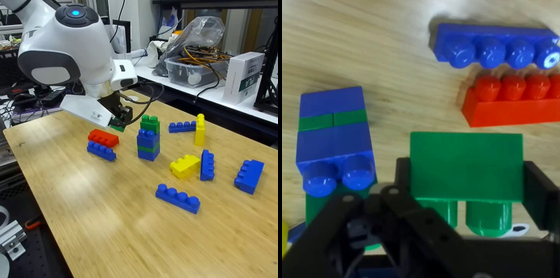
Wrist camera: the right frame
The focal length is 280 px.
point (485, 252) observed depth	4 inches
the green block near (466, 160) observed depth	6 inches
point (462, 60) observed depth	10 inches
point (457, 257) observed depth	3 inches
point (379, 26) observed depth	10 inches
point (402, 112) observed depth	14 inches
